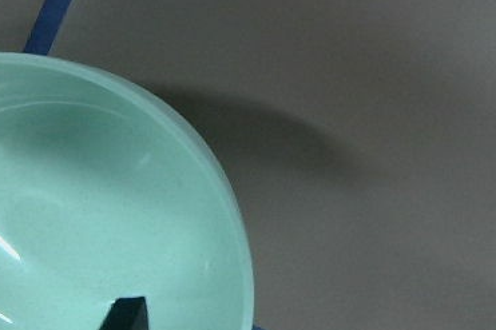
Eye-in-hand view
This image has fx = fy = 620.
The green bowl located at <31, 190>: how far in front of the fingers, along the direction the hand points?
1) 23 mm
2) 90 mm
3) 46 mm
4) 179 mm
2
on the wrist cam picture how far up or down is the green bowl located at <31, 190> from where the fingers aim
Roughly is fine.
5 mm up.
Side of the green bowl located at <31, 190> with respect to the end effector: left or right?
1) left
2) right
1
